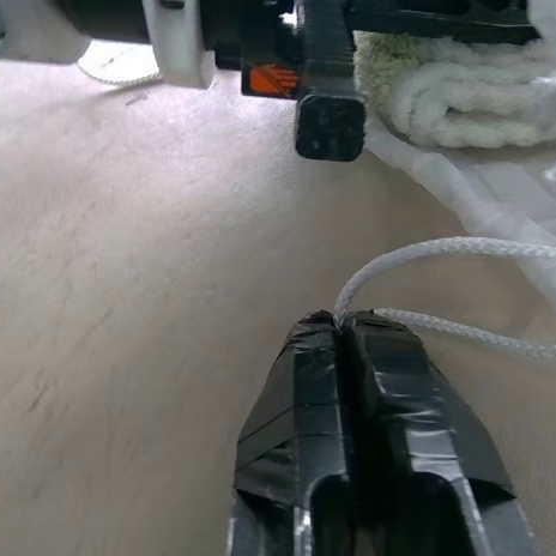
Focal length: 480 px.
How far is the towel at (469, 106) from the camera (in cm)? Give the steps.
True size ≈ 2.4 cm
Opposite edges: (468, 147), (471, 44)
Size in the image = sqrt((471 - 468)^2 + (147 - 44)^2) = 103 px
Distance from the camera = focal length * true size / size in the image = 480 * 2.4 / 103 = 11.2 cm
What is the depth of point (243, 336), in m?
0.110
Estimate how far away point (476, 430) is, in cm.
6.3
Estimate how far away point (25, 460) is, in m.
0.093
